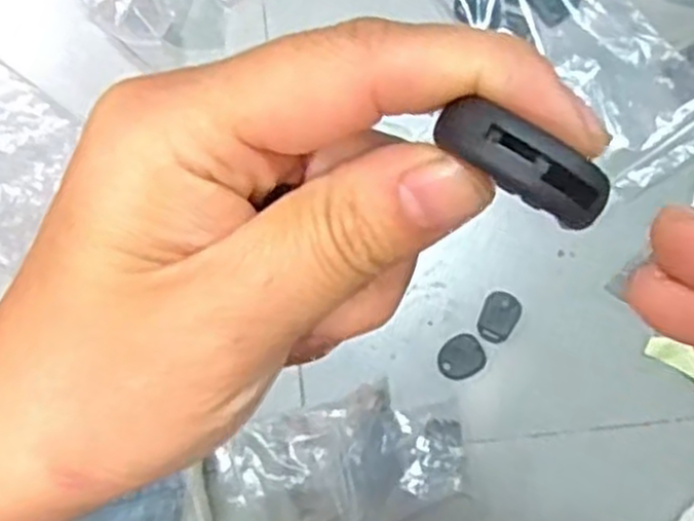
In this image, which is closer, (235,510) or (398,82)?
(398,82)

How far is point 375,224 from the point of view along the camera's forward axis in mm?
132

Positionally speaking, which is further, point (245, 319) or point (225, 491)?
point (225, 491)

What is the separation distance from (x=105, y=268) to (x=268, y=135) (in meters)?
0.03

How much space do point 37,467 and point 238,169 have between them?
0.199ft

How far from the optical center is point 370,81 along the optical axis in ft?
0.40

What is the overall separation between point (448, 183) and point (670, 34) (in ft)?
1.99

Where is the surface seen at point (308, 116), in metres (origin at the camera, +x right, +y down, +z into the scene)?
(-0.006, -0.022, 0.124)

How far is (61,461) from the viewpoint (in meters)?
0.14

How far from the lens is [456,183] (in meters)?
0.13

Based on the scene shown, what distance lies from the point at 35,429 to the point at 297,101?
7.0cm

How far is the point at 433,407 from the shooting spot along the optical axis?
2.085 ft

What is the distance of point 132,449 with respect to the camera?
13.6cm

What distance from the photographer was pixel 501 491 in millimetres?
622

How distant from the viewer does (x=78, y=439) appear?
0.445 feet

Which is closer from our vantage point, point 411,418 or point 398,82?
point 398,82

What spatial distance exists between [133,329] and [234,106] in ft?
0.13

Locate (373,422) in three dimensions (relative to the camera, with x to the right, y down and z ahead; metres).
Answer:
(0.020, 0.121, 0.608)

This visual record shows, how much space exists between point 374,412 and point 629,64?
1.132 feet

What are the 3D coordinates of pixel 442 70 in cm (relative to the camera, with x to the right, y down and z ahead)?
(1.5, -2.9, 12.1)

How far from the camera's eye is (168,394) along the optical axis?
13.3cm
